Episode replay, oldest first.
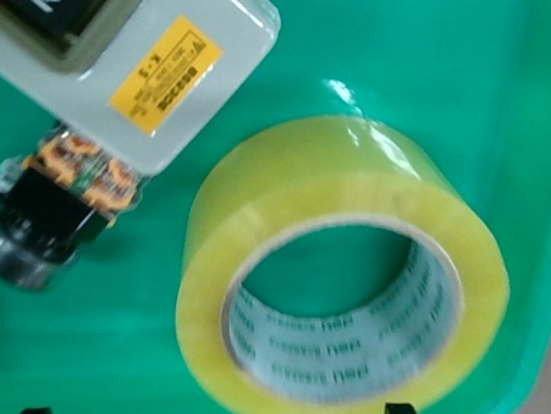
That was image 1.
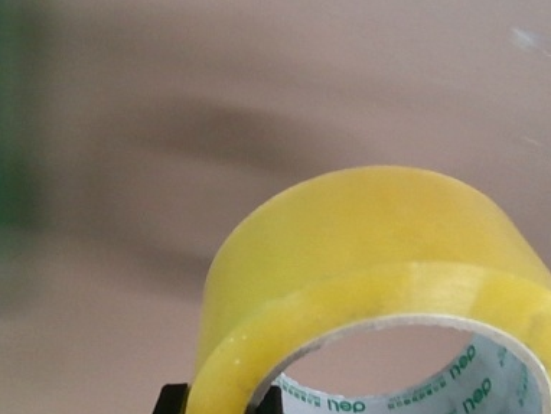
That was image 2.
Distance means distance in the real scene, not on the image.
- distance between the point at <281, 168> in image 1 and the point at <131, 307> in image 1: 4.1 inches
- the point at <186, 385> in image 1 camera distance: 9.8 inches
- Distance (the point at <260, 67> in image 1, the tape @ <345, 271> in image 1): 3.7 inches
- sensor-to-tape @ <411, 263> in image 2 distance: 4.6 inches
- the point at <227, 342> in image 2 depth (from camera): 5.0 inches
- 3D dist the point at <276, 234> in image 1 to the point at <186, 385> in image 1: 4.5 inches
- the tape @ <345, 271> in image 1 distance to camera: 9.3 inches
